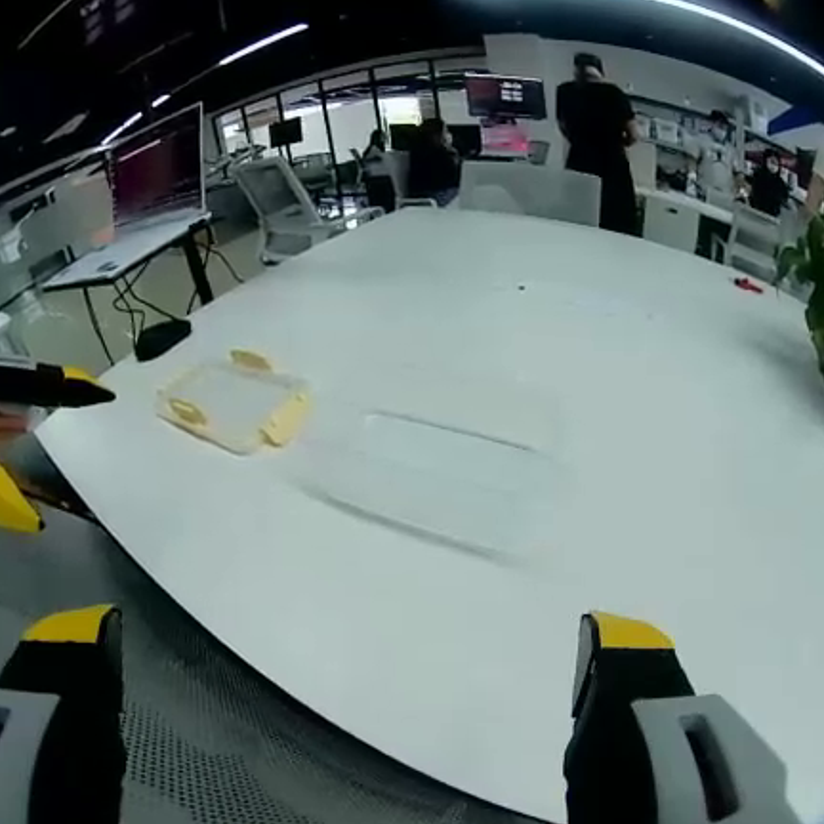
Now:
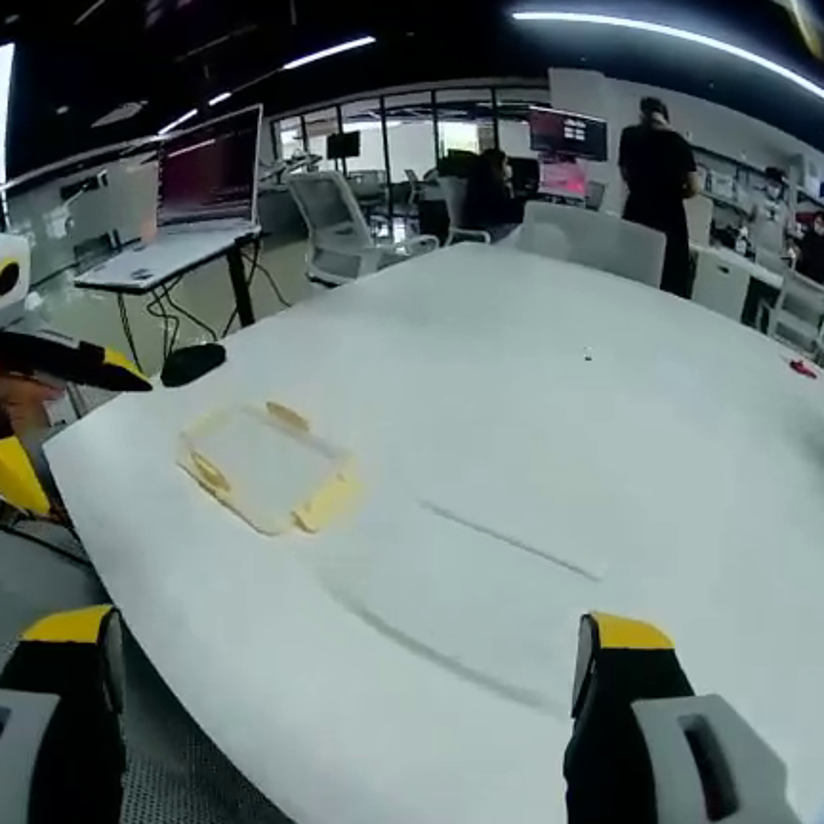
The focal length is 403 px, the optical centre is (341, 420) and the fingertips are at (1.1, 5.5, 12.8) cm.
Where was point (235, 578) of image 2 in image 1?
[216, 492]
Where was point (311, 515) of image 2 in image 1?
[277, 430]
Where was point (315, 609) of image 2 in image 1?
[288, 503]
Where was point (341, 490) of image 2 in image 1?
[301, 408]
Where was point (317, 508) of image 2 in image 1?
[281, 423]
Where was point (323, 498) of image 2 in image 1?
[285, 415]
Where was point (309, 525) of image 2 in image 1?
[277, 439]
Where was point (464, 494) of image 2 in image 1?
[413, 400]
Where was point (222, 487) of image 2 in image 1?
[198, 422]
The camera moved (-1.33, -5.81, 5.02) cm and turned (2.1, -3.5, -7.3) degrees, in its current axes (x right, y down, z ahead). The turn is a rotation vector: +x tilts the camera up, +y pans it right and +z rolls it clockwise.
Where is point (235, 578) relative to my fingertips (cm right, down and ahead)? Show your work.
Match in image 1: (216, 492)
Lens distortion: too large to triangulate
Estimated depth ≈ 27.7 cm
Right of the camera ≈ -7.9 cm
Down from the camera ≈ 11.8 cm
Offset = (right, down, depth) - fingertips = (-7.9, 11.8, 27.7) - (1.1, 5.5, 12.8) = (-9.0, 6.3, 14.9) cm
Would the fingertips close on that exact spot? no
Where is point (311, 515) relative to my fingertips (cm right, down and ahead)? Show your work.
Match in image 1: (277, 430)
Lens distortion: small
Corrected for the turn = (277, 430) rotated by (-2.1, 3.5, 7.3) degrees = (300, 438)
Shift in y = 438 - 515 = -77 px
Pixels from centre = 438 - 420 = 18 px
Depth = (focal length · move down - pixels from centre · move ahead) / shift = (403 · (-5.81) - 18 · 5.02) / (-77) = (-2341.43 - 90.36) / (-77) = -2431.79 / (-77) = 31.6 cm
Right of the camera ≈ -2.4 cm
Down from the camera ≈ 7.6 cm
Offset = (right, down, depth) - fingertips = (-2.4, 7.6, 31.6) - (1.1, 5.5, 12.8) = (-3.5, 2.1, 18.8) cm
Would the fingertips close on that exact spot? no
